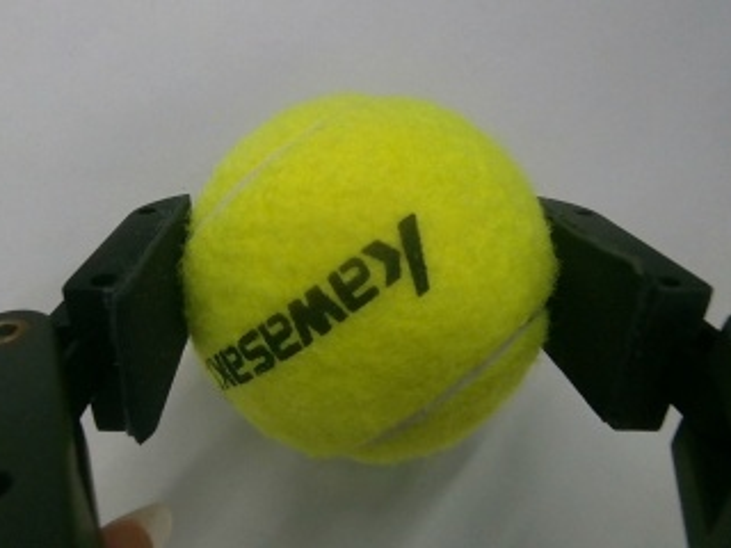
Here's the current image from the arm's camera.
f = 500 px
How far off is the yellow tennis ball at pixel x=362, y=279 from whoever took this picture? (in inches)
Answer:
about 3.1 in
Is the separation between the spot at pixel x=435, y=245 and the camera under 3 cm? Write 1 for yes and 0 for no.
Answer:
0
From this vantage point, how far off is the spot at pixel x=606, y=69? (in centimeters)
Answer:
about 18.2 cm
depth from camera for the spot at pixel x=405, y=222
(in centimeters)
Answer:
about 7.7 cm
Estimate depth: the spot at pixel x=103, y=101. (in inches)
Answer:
about 5.9 in
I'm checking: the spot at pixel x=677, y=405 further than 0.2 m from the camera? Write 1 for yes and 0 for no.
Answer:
0
